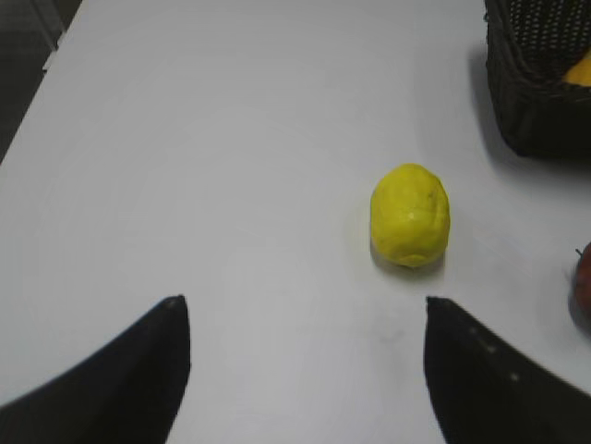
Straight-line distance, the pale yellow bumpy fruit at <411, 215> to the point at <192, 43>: 15.2 inches.
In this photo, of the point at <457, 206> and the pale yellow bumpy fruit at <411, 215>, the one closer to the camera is the pale yellow bumpy fruit at <411, 215>.
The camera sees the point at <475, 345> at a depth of 3.6 inches.
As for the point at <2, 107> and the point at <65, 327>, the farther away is the point at <2, 107>.
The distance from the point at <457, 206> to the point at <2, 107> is 61.6 inches.
